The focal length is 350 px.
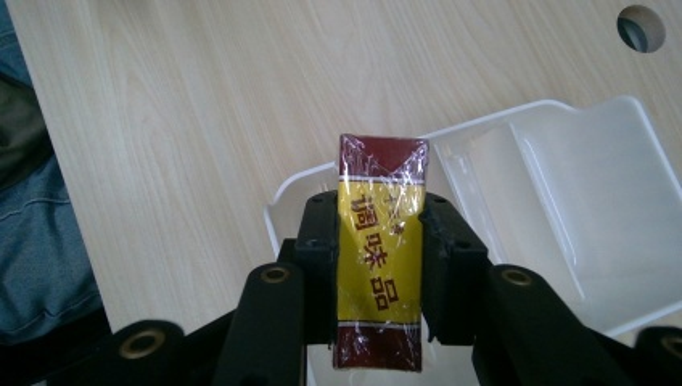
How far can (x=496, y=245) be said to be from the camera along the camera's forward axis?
27.5 centimetres

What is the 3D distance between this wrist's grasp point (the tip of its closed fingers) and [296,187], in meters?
0.136

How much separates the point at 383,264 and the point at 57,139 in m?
0.293

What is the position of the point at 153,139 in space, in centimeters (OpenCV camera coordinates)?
(-14.5, -4.2, 27.1)

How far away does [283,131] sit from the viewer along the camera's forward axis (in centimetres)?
28.0

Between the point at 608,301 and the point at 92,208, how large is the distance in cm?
38.0

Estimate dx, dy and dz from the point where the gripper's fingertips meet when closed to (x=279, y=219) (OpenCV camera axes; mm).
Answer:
(-56, 14, 154)

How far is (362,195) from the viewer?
90 millimetres

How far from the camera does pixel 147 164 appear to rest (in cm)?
26.7

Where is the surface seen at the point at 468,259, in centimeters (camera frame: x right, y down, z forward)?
(2.6, 1.4, 7.2)

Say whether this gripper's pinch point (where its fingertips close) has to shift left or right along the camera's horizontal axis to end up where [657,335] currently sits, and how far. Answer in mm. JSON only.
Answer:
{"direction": "right", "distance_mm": 43}

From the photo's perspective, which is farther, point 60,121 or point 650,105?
point 650,105

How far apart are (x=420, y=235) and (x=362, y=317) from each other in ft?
0.083

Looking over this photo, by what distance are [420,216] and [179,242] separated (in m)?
0.223

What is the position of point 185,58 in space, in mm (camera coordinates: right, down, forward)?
(-126, -109, 283)

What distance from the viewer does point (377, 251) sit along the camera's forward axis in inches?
3.51

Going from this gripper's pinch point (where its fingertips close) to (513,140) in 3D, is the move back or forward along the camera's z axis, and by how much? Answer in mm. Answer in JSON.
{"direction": "forward", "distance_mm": 120}

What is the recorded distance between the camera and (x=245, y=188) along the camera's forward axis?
270mm

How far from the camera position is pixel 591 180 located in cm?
25.6

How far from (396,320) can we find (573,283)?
195 millimetres

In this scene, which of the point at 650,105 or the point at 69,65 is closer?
the point at 69,65

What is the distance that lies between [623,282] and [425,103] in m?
0.195

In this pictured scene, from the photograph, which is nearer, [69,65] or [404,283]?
[404,283]

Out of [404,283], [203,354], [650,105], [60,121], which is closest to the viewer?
[203,354]

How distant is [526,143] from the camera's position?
288 millimetres

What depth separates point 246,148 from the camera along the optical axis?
0.275 m

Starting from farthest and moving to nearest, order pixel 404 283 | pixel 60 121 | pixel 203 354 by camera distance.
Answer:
1. pixel 60 121
2. pixel 404 283
3. pixel 203 354
